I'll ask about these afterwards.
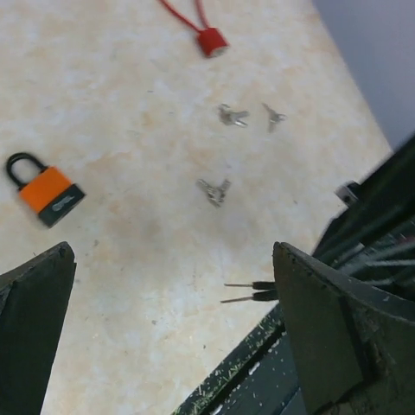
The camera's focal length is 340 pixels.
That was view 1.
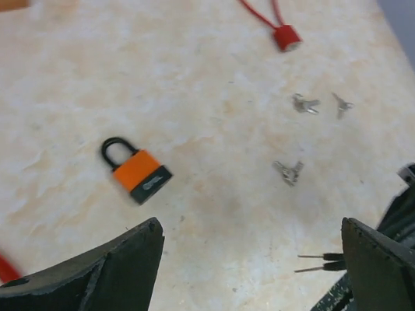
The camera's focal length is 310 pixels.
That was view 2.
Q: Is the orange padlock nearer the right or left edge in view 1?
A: Left.
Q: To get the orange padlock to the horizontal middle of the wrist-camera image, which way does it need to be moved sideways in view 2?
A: Right.
